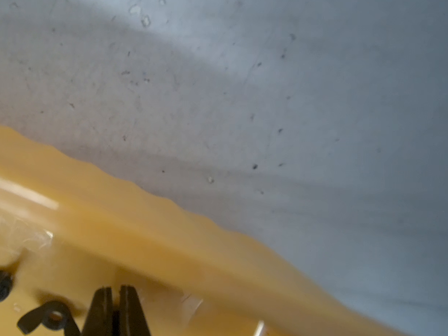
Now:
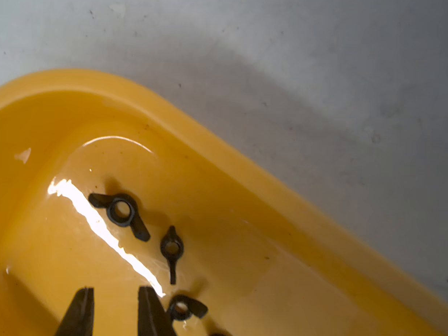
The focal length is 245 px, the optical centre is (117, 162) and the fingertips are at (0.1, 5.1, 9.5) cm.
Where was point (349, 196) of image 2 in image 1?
[138, 99]
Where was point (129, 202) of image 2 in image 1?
out of view
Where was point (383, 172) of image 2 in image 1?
[164, 61]
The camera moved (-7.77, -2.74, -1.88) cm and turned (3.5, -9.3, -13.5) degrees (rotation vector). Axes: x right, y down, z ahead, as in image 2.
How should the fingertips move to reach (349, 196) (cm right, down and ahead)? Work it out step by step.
Match in image 1: (138, 99)
Lens distortion: small
Without the rotation = (138, 99) rotated by (-3.5, 9.3, 13.5) degrees = (191, 124)
Disparity in x = 191 - 349 = -158 px
Pixels from centre = 191 - 117 = 74 px
Depth = (focal length * move right - pixels from centre * move ahead) / disparity = (245 * (-7.77) - 74 * (-1.88)) / (-158) = (-1903.65 - (-139.12)) / (-158) = -1764.53 / (-158) = 11.2 cm
Right of the camera = (x - centre x) * depth / focal length = (349 - 117) * 11.2 / 245 = 10.6 cm
Down from the camera = (y - centre y) * depth / focal length = (196 - 162) * 11.2 / 245 = 1.6 cm
Offset = (right, down, depth) - fingertips = (10.6, 1.6, 11.2) - (0.1, 5.1, 9.5) = (10.5, -3.5, 1.7) cm
Would closing now pinch that exact spot? no
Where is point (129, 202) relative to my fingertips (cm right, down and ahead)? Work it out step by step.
Match in image 1: out of view, so can't triangulate
Estimated depth ~ 12.7 cm
Right of the camera = (x - centre x) * depth / focal length = (129 - 117) * 12.7 / 245 = 0.6 cm
Down from the camera = (y - centre y) * depth / focal length = (202 - 162) * 12.7 / 245 = 2.1 cm
Offset = (right, down, depth) - fingertips = (0.6, 2.1, 12.7) - (0.1, 5.1, 9.5) = (0.5, -3.0, 3.2) cm
Would closing now pinch that exact spot? no
